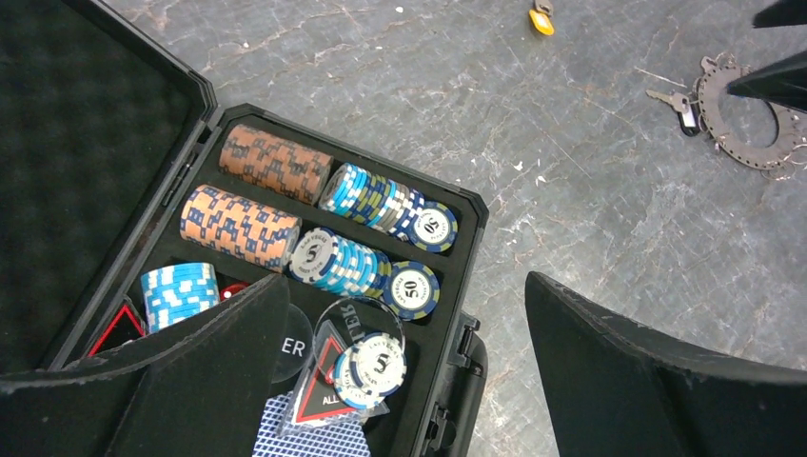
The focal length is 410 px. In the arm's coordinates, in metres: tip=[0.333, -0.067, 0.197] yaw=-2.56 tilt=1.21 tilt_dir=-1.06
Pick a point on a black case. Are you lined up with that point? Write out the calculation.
Black case: pixel (116, 123)
Spot straight below the gripper: (372, 319)
Offset right in the image ≈ -0.169 m
Offset up in the image ≈ 0.120 m
Image right, in the arm's axes = (cos(yaw), sin(yaw)) = (cos(-2.56), sin(-2.56)) = (-0.836, -0.549)
Image up, in the arm's axes = (-sin(yaw), cos(yaw)) = (0.549, -0.836)
Move = offset right * image right + offset up * image up = -0.169 * (-0.836, -0.549) + 0.120 * (0.549, -0.836) = (0.207, -0.008) m
Goal = tip + move = (0.333, -0.067) + (0.207, -0.008) = (0.540, -0.075) m
Distance to move = sqrt(0.207^2 + (-0.008)^2) = 0.207 m
Lined up (within 0.02 m)? 0.207 >= 0.02, so no
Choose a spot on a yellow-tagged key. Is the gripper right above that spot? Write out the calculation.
Yellow-tagged key: pixel (539, 24)
Spot straight below the gripper: (372, 319)
Offset right in the image ≈ 0.177 m
Offset up in the image ≈ 0.316 m
Image right, in the arm's axes = (cos(yaw), sin(yaw)) = (cos(-2.56), sin(-2.56)) = (-0.836, -0.549)
Image up, in the arm's axes = (-sin(yaw), cos(yaw)) = (0.549, -0.836)
Move = offset right * image right + offset up * image up = 0.177 * (-0.836, -0.549) + 0.316 * (0.549, -0.836) = (0.026, -0.361) m
Goal = tip + move = (0.333, -0.067) + (0.026, -0.361) = (0.359, -0.428) m
Distance to move = sqrt(0.026^2 + (-0.361)^2) = 0.362 m
Lined up (within 0.02 m)? 0.362 >= 0.02, so no
